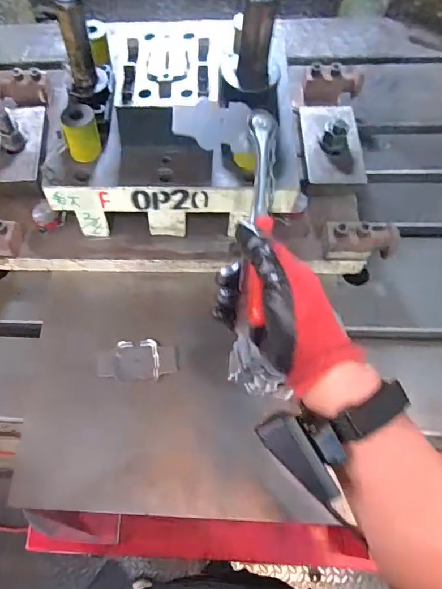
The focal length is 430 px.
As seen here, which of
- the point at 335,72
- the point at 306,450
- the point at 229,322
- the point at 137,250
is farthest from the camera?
the point at 335,72

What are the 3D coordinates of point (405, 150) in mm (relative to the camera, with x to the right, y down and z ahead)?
(316, -247, 846)

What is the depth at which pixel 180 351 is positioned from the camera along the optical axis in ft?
1.918

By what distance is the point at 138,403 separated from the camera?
542 millimetres

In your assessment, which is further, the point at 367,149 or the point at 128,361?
the point at 367,149

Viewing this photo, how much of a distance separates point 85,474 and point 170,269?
0.306 metres

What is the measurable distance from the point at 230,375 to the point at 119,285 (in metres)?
0.220

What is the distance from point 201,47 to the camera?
1.994ft

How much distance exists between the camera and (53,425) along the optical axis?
0.517 meters

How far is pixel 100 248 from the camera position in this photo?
638 millimetres

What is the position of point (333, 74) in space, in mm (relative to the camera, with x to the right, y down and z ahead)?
(183, -371, 821)

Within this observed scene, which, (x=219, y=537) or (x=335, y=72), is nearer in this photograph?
(x=219, y=537)

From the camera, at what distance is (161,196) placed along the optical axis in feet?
1.880

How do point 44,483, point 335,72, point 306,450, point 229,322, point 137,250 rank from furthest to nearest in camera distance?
point 335,72 > point 137,250 > point 44,483 > point 229,322 > point 306,450

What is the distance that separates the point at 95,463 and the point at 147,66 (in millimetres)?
517

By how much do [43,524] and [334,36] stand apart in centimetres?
106.2

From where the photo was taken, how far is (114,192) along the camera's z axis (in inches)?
22.27

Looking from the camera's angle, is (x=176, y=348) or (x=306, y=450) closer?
(x=306, y=450)

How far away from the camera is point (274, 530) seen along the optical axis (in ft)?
1.894

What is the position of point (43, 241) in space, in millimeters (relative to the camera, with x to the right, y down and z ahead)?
(-274, -79, 643)

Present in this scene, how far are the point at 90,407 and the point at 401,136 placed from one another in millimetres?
714

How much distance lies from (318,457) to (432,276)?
42.5cm

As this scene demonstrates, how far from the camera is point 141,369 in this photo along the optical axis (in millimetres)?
563
